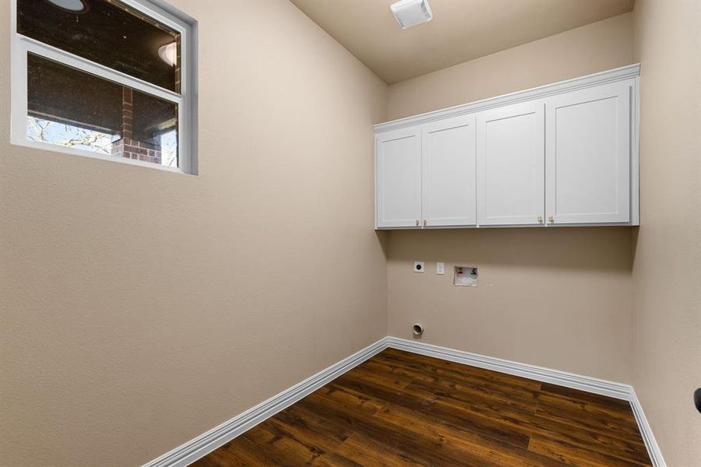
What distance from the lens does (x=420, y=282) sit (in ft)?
11.3

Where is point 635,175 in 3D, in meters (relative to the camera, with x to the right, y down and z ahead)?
(1.97, -0.40, 2.23)

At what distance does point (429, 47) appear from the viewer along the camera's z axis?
2973mm

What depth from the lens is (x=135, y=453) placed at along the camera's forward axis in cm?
156

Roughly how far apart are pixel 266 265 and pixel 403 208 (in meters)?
1.58

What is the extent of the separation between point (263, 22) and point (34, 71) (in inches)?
53.7

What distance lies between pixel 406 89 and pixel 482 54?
826 millimetres

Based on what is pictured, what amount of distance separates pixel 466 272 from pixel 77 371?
9.67 ft

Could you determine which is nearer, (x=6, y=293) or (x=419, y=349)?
(x=6, y=293)

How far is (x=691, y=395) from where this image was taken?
1227 mm

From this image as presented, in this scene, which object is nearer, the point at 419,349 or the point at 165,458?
the point at 165,458

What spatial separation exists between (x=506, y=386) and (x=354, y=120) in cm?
274

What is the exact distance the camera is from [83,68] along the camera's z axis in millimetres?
1498

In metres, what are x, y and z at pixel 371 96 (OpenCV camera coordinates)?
(0.22, -1.46, 3.45)

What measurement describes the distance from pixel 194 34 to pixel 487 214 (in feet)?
8.18

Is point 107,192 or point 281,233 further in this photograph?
point 281,233

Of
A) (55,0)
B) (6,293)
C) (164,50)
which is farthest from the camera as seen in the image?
(164,50)

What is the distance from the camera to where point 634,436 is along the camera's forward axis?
2.00 m

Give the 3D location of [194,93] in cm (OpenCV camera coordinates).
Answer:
(-90, -81, 186)

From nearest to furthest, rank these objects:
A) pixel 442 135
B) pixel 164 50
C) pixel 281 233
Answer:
pixel 164 50, pixel 281 233, pixel 442 135

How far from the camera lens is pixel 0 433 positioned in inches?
47.0

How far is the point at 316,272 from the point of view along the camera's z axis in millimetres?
2691

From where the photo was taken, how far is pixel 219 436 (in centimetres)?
192
